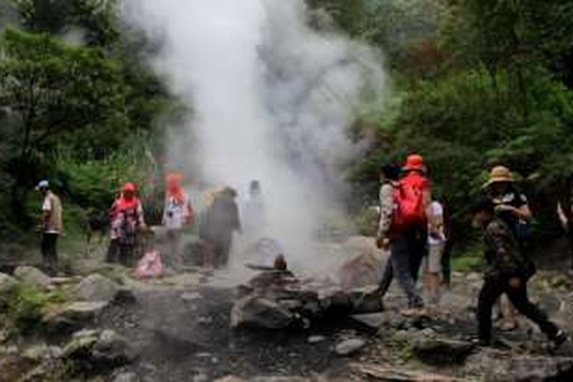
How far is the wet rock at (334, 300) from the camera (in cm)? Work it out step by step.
Edges: (320, 301), (352, 302)
Actual size ≈ 33.1 cm
Size in pixels = √((352 - 320)² + (302 - 301)²) = 32 px
Focal length ≈ 970 px
Depth = focal length × actual size / size in pixels = 970 × 33.1 / 32 = 1003.3 cm
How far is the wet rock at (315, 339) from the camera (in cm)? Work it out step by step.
Edges: (306, 340), (326, 338)
Actual size ≈ 18.5 cm
Size in pixels = √((326 - 306)² + (340 - 338)²) = 20 px
Depth = focal length × actual size / size in pixels = 970 × 18.5 / 20 = 897.2 cm
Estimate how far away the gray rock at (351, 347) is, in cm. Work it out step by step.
Edges: (334, 351), (365, 341)
Actual size ≈ 30.4 cm
Size in pixels = √((365 - 334)² + (351 - 341)²) = 33 px
Depth = focal length × actual size / size in pixels = 970 × 30.4 / 33 = 893.6 cm
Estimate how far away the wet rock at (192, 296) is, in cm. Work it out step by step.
Edges: (180, 296), (202, 295)
Actual size ≈ 25.3 cm
Size in pixels = √((202 - 180)² + (296 - 295)²) = 22 px
Depth = focal length × actual size / size in pixels = 970 × 25.3 / 22 = 1115.5 cm
